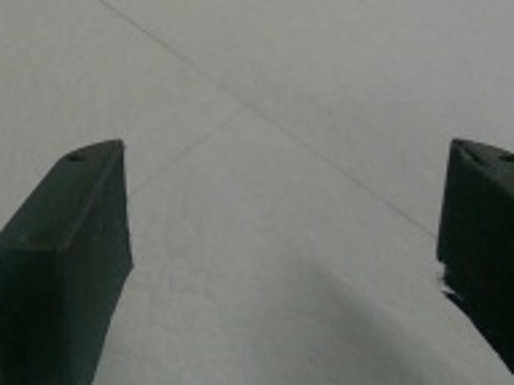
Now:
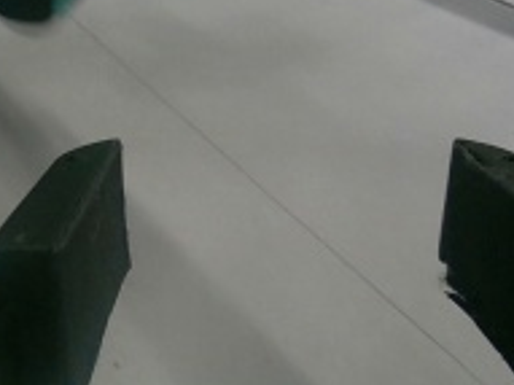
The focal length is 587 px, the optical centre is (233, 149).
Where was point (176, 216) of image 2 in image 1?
out of view
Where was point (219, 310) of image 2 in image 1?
out of view
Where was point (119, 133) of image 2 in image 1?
out of view
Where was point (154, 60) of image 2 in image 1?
out of view
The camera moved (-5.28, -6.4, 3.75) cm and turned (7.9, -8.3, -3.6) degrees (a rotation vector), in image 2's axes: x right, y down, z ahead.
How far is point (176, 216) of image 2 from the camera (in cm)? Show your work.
In image 1: out of view, so can't triangulate
Estimated depth ~ 20.8 cm
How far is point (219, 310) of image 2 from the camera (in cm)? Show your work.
In image 1: out of view, so can't triangulate
Estimated depth ~ 17.8 cm
